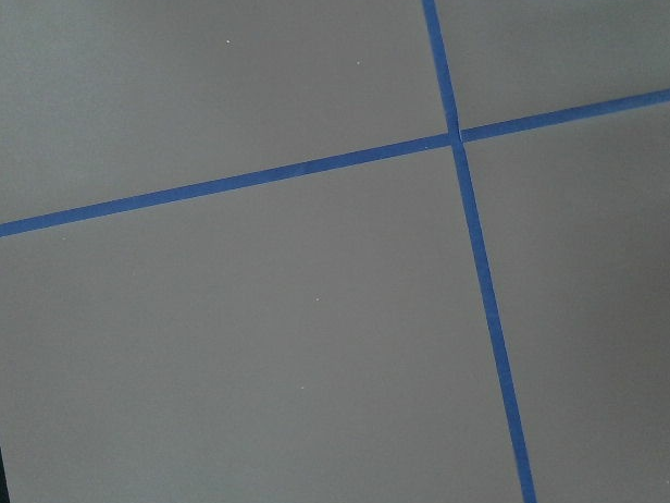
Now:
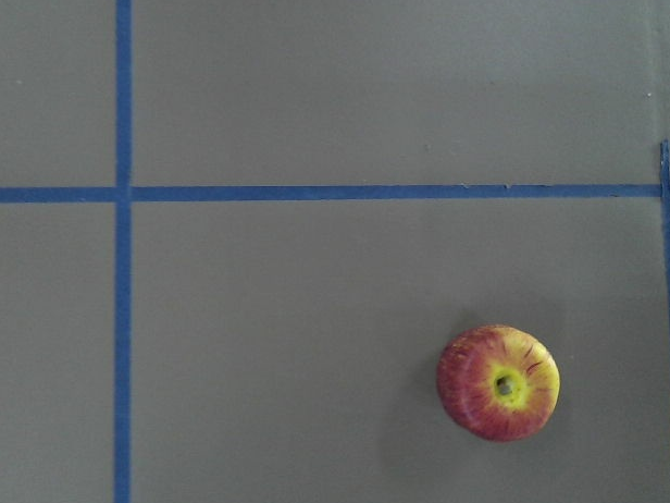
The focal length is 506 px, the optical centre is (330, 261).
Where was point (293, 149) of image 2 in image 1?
[584, 73]
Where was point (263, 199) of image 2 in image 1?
[566, 121]
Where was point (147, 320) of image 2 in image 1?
[488, 238]
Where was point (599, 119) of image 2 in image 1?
out of view
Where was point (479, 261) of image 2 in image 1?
out of view
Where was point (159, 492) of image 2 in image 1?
[523, 378]
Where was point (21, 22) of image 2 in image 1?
[346, 12]
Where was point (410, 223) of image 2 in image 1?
out of view
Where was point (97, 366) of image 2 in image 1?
[456, 281]
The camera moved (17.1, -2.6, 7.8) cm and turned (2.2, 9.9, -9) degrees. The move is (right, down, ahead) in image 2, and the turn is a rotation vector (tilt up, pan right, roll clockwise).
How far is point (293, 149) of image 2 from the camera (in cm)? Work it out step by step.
In image 1: (584, 73)
Lens distortion: small
Corrected for the turn = (584, 73) rotated by (-2.2, -9.9, 9) degrees = (502, 139)
Disparity in x = 502 - 293 = 209 px
Pixels from centre = 502 - 330 = 172 px
Depth = (focal length * move right - pixels from centre * move ahead) / disparity = (506 * 17.1 - 172 * 7.8) / 209 = (8652.6 - 1341.6) / 209 = 7311 / 209 = 35.0 cm
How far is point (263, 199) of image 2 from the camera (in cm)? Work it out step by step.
In image 1: (566, 121)
Lens distortion: small
Corrected for the turn = (566, 121) rotated by (-2.2, -9.9, 9) degrees = (481, 179)
Disparity in x = 481 - 263 = 218 px
Pixels from centre = 481 - 330 = 151 px
Depth = (focal length * move right - pixels from centre * move ahead) / disparity = (506 * 17.1 - 151 * 7.8) / 218 = (8652.6 - 1177.8) / 218 = 7474.8 / 218 = 34.3 cm
